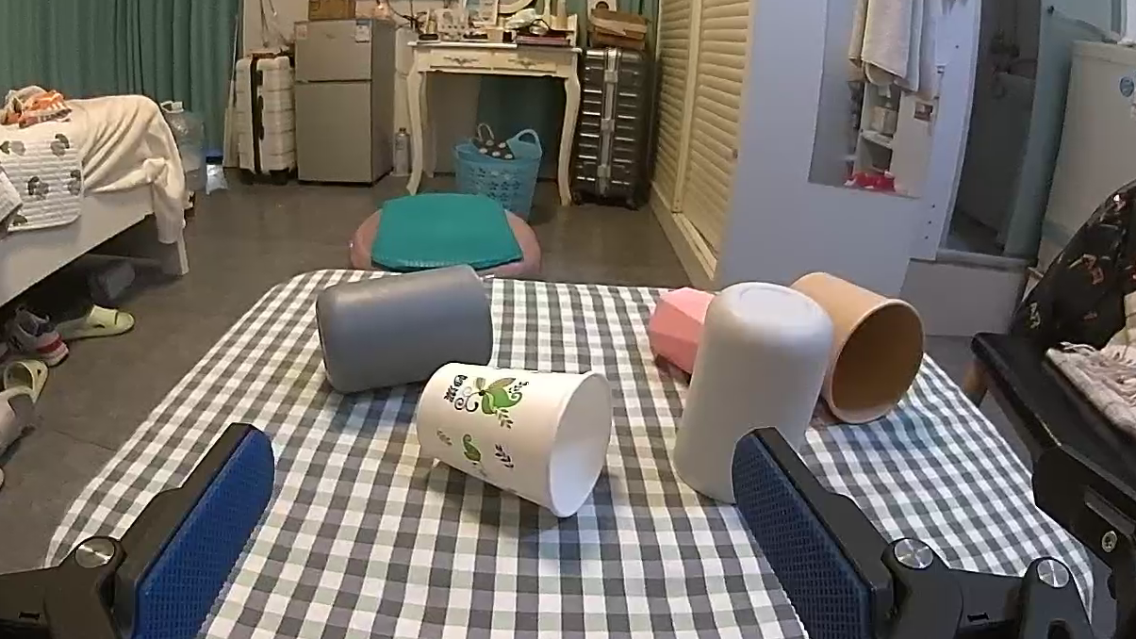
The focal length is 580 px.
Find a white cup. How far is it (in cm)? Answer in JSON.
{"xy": [530, 433], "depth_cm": 24.1}
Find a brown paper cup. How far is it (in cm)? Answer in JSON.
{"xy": [876, 335], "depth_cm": 34.6}
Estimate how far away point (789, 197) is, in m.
1.364
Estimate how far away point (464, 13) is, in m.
2.599
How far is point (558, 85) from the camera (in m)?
2.594
